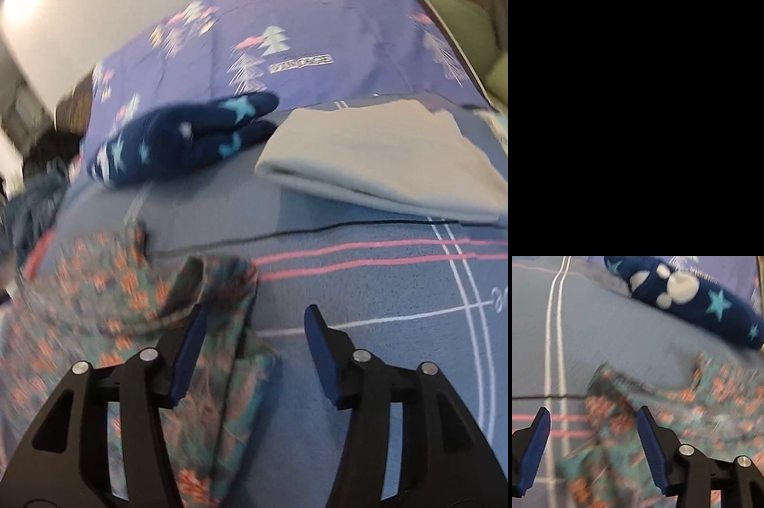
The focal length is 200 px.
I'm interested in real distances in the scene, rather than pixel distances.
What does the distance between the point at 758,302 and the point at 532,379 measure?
1216mm

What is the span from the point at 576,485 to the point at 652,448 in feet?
0.24

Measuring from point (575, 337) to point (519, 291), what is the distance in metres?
0.14

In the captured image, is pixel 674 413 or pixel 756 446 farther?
pixel 756 446

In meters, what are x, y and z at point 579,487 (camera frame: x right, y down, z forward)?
(-0.037, 0.075, 0.125)

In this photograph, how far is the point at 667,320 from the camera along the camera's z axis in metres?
0.34

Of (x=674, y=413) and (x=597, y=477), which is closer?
(x=597, y=477)

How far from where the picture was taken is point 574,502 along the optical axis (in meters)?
0.12

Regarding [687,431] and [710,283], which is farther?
[710,283]

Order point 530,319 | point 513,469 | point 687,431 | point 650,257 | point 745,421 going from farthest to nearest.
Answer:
point 650,257
point 745,421
point 530,319
point 687,431
point 513,469

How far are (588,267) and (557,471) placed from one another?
1.518ft

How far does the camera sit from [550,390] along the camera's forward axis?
170 millimetres

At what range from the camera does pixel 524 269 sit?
305 millimetres

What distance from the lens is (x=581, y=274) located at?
0.38m

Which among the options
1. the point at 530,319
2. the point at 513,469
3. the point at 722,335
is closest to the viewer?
the point at 513,469

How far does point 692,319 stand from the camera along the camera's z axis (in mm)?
365

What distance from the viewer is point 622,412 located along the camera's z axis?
171 millimetres

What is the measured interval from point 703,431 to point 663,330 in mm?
169

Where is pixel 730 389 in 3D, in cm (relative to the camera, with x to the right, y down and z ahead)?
(13.5, 1.4, 27.6)

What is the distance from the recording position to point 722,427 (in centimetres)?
22.6

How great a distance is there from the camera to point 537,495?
0.12m

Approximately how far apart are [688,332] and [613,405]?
22.6cm

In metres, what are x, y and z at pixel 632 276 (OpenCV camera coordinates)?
(-0.003, -0.190, 0.338)
